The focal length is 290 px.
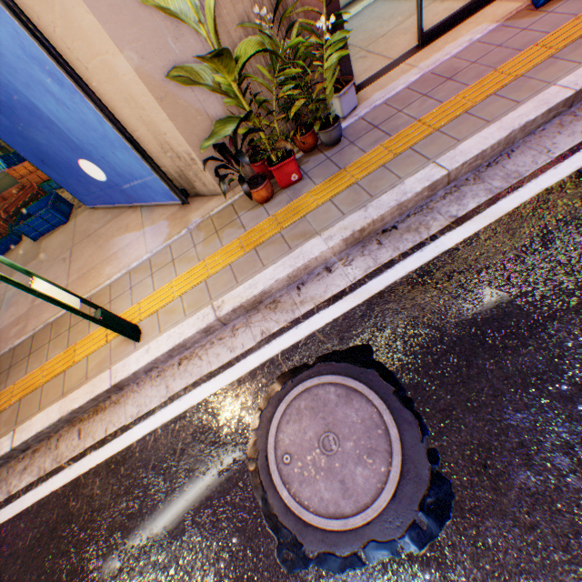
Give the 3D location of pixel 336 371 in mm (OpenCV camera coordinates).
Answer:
(389, 695, 2512)

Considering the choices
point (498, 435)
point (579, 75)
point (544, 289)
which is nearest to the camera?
point (498, 435)

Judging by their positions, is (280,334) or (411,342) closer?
(411,342)

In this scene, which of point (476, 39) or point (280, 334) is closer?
point (280, 334)

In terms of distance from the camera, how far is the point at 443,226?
2811 millimetres

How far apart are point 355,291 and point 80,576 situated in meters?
3.42

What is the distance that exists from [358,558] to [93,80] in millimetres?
4921

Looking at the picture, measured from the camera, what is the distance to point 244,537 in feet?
7.06

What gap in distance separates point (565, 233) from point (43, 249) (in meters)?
7.77

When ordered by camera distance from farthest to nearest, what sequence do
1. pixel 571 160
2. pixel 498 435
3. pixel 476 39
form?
pixel 476 39 > pixel 571 160 > pixel 498 435

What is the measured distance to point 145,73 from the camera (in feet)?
9.61

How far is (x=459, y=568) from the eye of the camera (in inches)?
65.8

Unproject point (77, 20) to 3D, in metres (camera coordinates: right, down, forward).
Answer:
(-1.92, -2.44, 2.62)

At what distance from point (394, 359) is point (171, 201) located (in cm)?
381

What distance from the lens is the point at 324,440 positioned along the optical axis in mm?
2275

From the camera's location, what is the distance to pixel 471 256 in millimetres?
2566

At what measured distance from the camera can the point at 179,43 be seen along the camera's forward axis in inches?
113

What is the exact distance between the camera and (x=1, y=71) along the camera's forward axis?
3176mm

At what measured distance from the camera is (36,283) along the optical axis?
8.16ft

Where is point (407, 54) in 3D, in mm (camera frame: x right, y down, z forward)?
(1688, -3422, 4203)

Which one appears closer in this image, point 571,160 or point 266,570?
point 266,570

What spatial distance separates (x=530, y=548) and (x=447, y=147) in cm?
325

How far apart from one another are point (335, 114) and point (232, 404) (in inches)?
138
